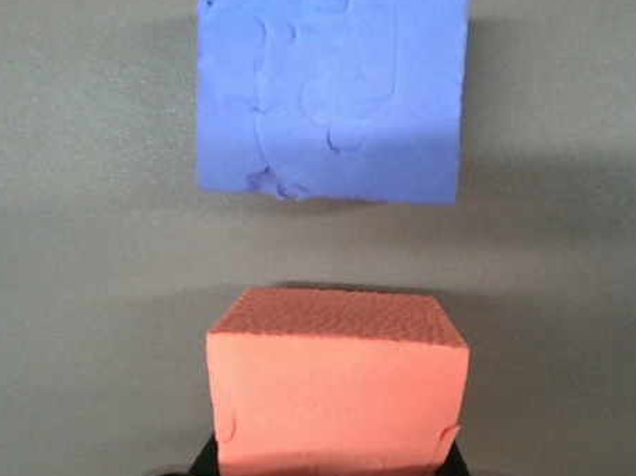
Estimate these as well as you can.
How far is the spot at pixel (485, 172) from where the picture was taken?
Around 18.1 cm.
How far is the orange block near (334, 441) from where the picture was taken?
Around 11.8 cm.
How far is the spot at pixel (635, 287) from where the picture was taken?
Around 18.0 cm.
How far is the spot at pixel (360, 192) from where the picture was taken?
Around 12.9 cm.
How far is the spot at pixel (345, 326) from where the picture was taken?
Around 12.5 cm.
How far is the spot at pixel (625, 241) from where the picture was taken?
Around 17.9 cm.
